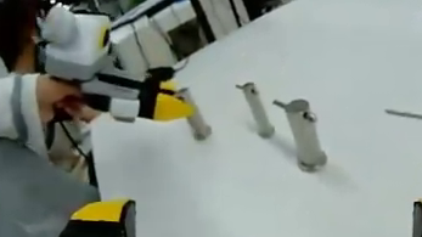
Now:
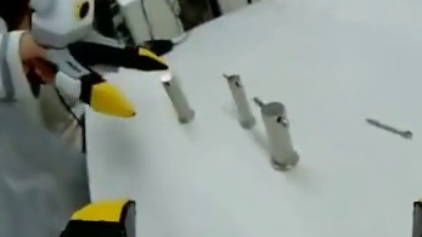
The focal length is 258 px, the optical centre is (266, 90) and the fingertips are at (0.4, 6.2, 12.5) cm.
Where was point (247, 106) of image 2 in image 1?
[264, 115]
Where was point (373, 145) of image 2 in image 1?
[398, 134]
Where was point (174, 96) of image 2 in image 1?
[189, 114]
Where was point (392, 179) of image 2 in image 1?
[419, 167]
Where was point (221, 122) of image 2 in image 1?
[239, 134]
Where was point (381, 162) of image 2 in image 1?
[408, 148]
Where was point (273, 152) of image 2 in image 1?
[299, 154]
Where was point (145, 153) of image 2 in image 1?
[164, 174]
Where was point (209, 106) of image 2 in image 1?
[225, 120]
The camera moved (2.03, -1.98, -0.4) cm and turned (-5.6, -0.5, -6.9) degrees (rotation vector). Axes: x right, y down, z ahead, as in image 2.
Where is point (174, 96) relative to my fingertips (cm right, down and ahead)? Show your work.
Same point in image 1: (189, 114)
Lens distortion: small
Without the rotation = (189, 114) rotated by (5.6, 0.5, 6.9) degrees = (191, 80)
Shift in x = 191 − 174 = 17 px
Pixels from centre = 191 − 266 = -75 px
Depth = (focal length × move right − pixels from centre × move ahead) / shift = (258 × 2.03 − (-75) × (-0.4)) / 17 = (523.74 − 30) / 17 = 493.74 / 17 = 29.0 cm
Right of the camera ≈ -10.9 cm
Down from the camera ≈ 0.7 cm
Offset = (right, down, depth) − fingertips = (-10.9, 0.7, 29.0) − (0.4, 6.2, 12.5) = (-11.3, -5.5, 16.5) cm
Between the fingers? no
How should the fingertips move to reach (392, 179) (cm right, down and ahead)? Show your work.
Same point in image 1: (419, 167)
Lens distortion: too large to triangulate
Estimated depth ≈ 19.3 cm
Right of the camera ≈ 10.7 cm
Down from the camera ≈ 7.6 cm
Offset = (right, down, depth) − fingertips = (10.7, 7.6, 19.3) − (0.4, 6.2, 12.5) = (10.3, 1.4, 6.8) cm
Between the fingers? no
